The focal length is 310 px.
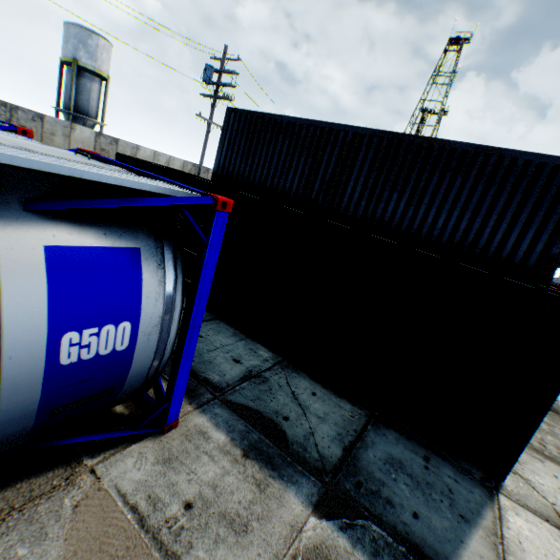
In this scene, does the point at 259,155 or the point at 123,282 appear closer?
the point at 123,282

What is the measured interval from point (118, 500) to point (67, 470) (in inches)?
25.2

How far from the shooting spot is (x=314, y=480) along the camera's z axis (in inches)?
152

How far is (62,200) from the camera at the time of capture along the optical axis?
7.56ft

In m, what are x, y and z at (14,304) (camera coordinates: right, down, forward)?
(-1.81, 0.17, 2.06)

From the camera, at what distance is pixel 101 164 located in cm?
317

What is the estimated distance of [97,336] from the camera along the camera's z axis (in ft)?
8.54

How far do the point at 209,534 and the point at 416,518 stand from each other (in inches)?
101

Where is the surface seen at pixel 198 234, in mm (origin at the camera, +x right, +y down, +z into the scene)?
(-835, -471, 3128)

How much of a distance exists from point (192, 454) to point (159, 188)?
310 cm

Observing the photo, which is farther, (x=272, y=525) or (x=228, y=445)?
(x=228, y=445)

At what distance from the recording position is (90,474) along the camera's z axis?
3127 millimetres

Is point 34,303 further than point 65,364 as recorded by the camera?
No

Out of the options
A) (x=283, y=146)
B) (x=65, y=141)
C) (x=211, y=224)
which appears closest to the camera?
(x=211, y=224)

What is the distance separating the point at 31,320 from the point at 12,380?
18.3 inches

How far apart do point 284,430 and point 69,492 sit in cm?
266

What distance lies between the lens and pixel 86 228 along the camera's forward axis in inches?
97.0

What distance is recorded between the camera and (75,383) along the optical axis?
8.58 ft

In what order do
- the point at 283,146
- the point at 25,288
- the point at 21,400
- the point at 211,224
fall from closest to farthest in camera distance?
the point at 25,288 → the point at 21,400 → the point at 211,224 → the point at 283,146

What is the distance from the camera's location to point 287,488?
12.0 feet

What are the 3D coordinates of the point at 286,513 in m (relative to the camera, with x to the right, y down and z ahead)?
(0.07, 2.57, 3.35)

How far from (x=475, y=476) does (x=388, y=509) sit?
6.68 feet

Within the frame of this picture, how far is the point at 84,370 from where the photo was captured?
263cm
